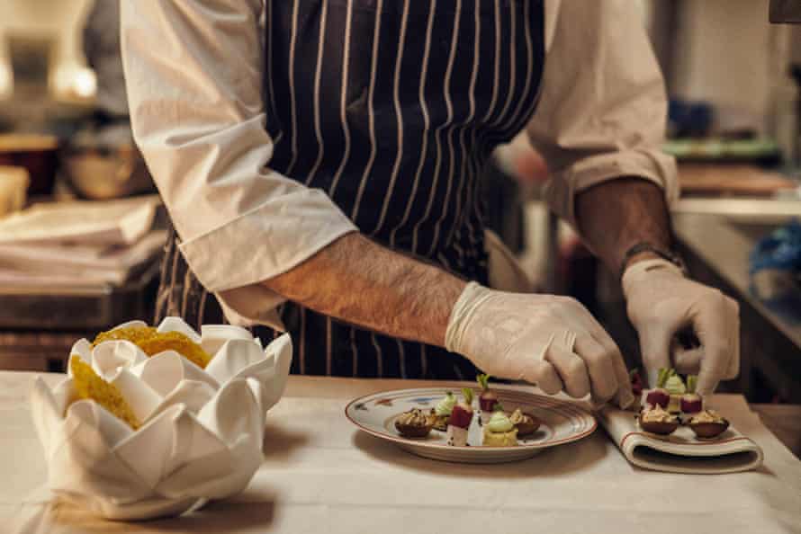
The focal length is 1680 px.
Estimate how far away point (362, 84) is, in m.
1.897
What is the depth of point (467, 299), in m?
1.732
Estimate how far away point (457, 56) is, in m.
1.932
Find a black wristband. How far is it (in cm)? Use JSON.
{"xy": [653, 251], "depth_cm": 201.3}
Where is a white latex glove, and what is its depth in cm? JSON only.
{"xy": [537, 343], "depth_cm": 163.8}
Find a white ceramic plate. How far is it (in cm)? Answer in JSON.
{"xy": [474, 453], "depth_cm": 150.1}
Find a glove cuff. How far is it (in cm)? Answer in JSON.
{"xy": [463, 315], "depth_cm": 172.5}
